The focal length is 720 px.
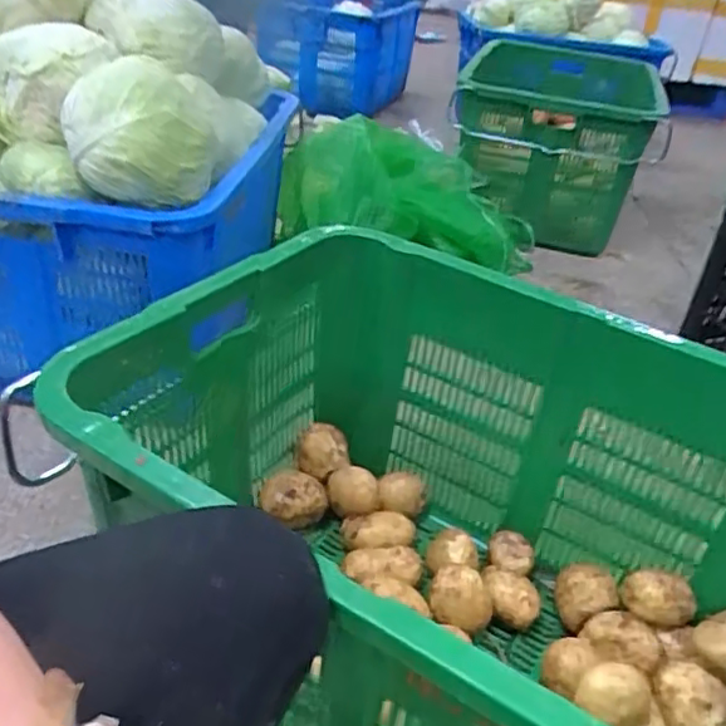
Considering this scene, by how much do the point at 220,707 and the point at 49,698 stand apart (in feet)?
0.27

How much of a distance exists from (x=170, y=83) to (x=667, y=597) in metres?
0.85

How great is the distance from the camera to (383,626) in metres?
0.42

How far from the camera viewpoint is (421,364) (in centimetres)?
94.4

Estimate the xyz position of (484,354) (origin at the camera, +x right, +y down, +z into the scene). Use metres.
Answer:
(0.161, -0.011, 0.951)

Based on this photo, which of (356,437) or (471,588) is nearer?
(471,588)

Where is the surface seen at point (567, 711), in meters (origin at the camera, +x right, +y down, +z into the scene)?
(0.109, 0.186, 0.383)

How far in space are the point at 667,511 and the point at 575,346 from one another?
222 mm

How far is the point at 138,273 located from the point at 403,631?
680mm

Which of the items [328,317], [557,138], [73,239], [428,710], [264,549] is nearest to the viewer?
[264,549]

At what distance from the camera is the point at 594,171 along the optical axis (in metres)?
2.06

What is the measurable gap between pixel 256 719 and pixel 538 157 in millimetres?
1995

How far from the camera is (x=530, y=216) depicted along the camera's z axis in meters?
2.36

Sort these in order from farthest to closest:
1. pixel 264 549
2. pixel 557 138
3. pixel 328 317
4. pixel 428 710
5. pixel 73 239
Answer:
pixel 557 138 > pixel 328 317 > pixel 73 239 > pixel 428 710 > pixel 264 549

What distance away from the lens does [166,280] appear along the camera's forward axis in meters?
0.96

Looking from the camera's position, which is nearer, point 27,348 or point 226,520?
point 226,520

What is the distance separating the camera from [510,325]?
0.88 metres

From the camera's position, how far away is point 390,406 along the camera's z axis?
1.15m

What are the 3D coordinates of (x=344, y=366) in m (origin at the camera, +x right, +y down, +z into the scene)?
(-0.029, 0.005, 1.131)

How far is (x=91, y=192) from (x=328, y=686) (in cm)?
66.1

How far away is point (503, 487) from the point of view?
0.95m

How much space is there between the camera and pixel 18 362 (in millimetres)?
1009
